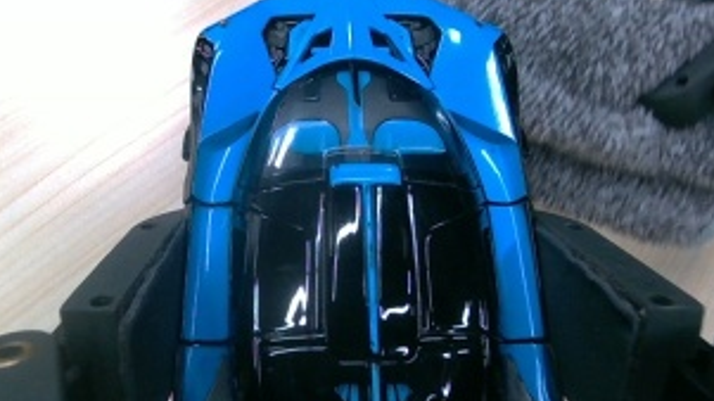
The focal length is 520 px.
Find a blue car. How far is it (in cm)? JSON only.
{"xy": [366, 385], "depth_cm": 6.6}
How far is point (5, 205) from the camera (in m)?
0.221
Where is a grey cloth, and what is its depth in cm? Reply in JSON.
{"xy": [639, 176], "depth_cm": 15.7}
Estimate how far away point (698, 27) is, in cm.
14.2
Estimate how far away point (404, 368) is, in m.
0.067
